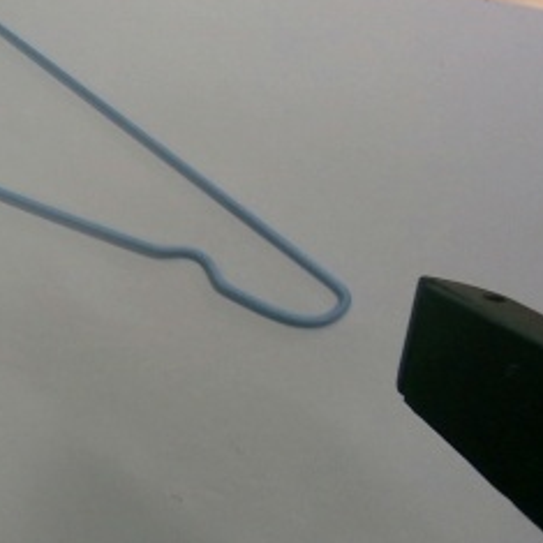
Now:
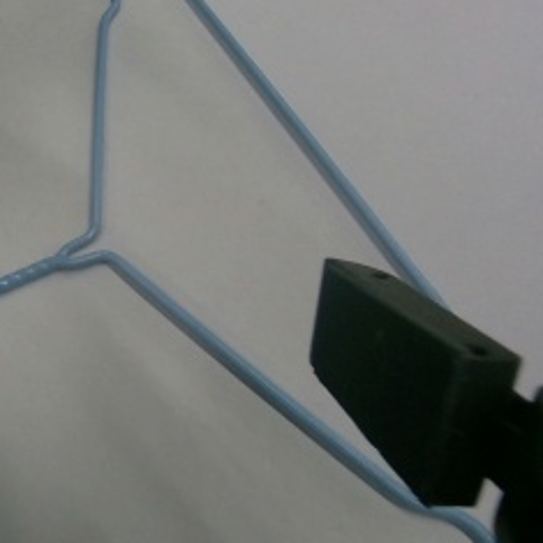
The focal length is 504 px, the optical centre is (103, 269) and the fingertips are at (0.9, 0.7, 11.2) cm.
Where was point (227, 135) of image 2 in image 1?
[34, 100]
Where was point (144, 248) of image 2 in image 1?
out of view
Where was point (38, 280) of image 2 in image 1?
out of view
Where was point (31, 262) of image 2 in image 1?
out of view
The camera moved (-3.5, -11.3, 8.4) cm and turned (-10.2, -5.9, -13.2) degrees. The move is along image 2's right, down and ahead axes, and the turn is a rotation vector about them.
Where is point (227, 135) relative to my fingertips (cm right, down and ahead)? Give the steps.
In image 1: (34, 100)
Lens distortion: small
With the camera's turn undone = (34, 100) rotated by (10.2, 5.9, 13.2) degrees = (137, -12)
Disparity in y = -12 − 135 = -147 px
Pixels from centre = -12 − 269 = -281 px
Depth = (focal length × move down − pixels from centre × move ahead) / disparity = (504 × (-11.3) − (-281) × 8.4) / (-147) = (-5695.2 − (-2360.4)) / (-147) = -3334.8 / (-147) = 22.7 cm
Right of the camera = (x − centre x) × depth / focal length = (227 − 103) × 22.7 / 504 = 5.6 cm
Down from the camera = (y − centre y) × depth / focal length = (135 − 269) × 22.7 / 504 = -6.0 cm
Offset = (right, down, depth) − fingertips = (5.6, -6.0, 22.7) − (0.9, 0.7, 11.2) = (4.7, -6.7, 11.5) cm
Would the fingertips close on that exact spot? no
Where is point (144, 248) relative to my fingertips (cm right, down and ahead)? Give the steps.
In image 1: out of view, so can't triangulate
Depth ≈ 20.0 cm
Right of the camera = (x − centre x) × depth / focal length = (144 − 103) × 20.0 / 504 = 1.6 cm
Down from the camera = (y − centre y) × depth / focal length = (248 − 269) × 20.0 / 504 = -0.8 cm
Offset = (right, down, depth) − fingertips = (1.6, -0.8, 20.0) − (0.9, 0.7, 11.2) = (0.7, -1.5, 8.8) cm
Would the fingertips close on that exact spot? no
